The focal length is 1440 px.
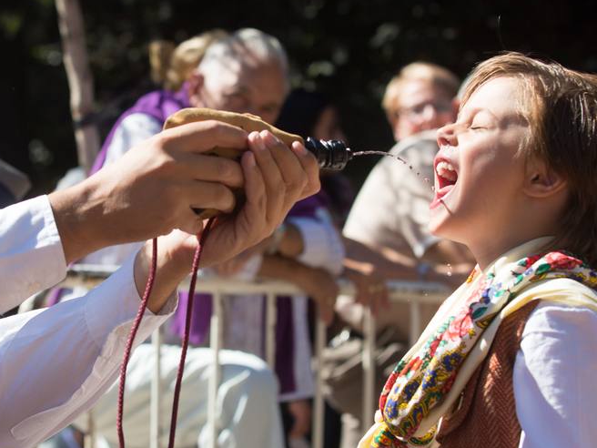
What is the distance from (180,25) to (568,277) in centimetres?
815

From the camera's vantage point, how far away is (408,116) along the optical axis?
19.0 feet

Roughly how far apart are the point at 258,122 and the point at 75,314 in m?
0.59

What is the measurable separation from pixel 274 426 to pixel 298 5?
630 centimetres

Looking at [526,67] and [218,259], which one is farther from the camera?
[526,67]

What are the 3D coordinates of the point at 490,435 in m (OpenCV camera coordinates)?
(0.35, 0.38, 2.63)

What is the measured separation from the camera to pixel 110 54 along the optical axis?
422 inches

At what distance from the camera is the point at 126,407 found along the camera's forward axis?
4505 mm

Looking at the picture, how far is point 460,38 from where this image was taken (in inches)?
388

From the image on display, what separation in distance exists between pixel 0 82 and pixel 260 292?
619 cm

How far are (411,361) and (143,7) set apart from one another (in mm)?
8240

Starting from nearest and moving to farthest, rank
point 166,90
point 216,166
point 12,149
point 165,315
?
point 216,166
point 165,315
point 166,90
point 12,149

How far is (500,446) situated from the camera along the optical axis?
8.56ft

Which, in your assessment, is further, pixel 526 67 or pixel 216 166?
pixel 526 67

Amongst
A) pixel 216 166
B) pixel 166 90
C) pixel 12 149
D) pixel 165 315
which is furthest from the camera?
pixel 12 149

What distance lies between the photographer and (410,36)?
9444mm

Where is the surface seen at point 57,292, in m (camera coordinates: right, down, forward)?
(-0.79, 0.23, 4.66)

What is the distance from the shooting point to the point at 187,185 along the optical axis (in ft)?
7.06

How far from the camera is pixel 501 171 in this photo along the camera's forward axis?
2.81 metres

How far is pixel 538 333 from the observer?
2.58 meters

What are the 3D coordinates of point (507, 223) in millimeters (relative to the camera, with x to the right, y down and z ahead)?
(407, -1, 2849)

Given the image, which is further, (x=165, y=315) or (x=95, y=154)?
(x=95, y=154)

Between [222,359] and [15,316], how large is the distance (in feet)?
5.81
